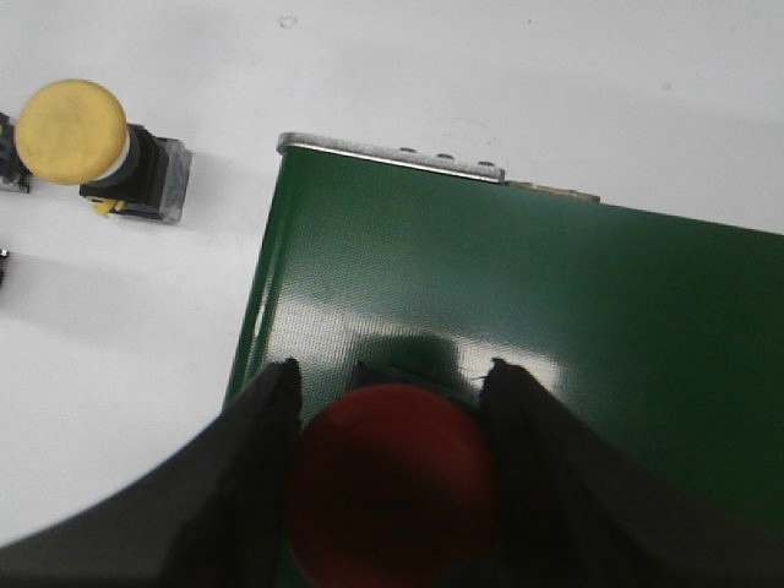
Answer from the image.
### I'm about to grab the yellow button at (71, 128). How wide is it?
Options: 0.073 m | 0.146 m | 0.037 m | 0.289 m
0.037 m

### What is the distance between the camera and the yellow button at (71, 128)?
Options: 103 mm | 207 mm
207 mm

